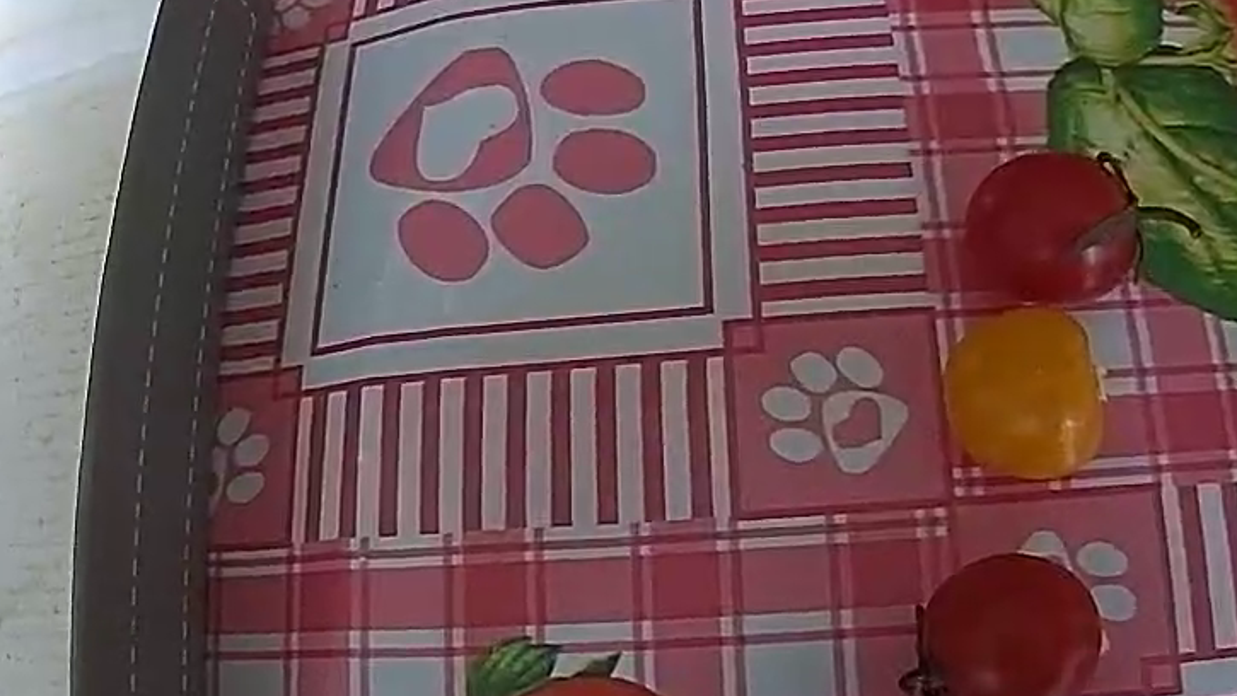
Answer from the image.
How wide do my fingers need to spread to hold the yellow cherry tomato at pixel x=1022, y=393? 2.0 cm
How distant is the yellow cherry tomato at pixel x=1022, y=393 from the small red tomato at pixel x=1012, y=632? 3.0 cm
